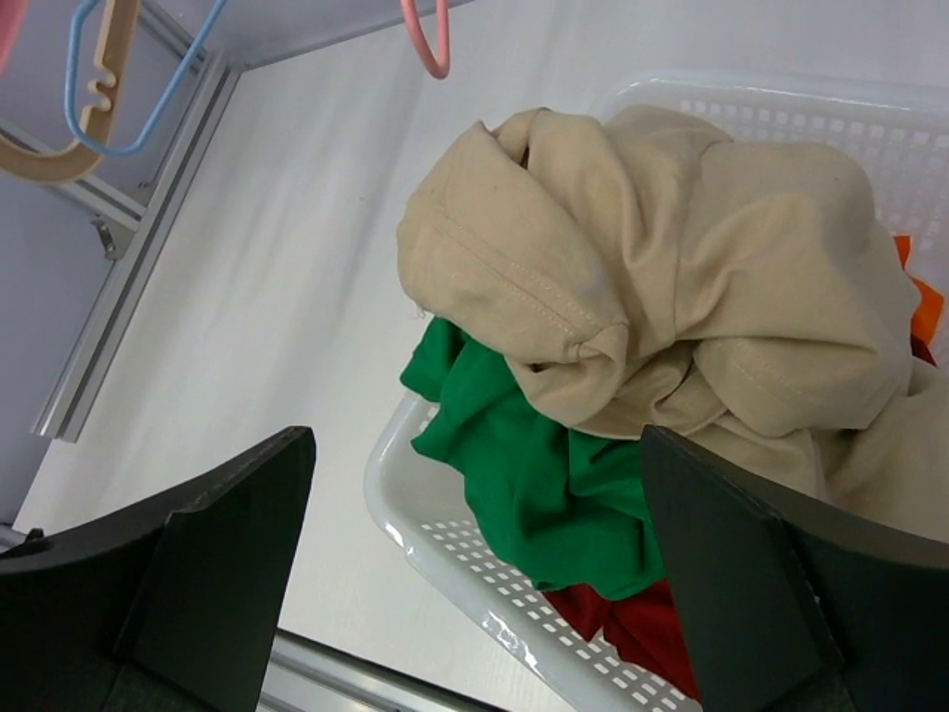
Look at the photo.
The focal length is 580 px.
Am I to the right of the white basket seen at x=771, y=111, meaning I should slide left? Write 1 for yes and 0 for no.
0

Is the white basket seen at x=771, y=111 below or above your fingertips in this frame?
above

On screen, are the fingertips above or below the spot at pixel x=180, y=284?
below

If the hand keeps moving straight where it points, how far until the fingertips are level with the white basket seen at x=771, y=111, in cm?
~25.7 cm

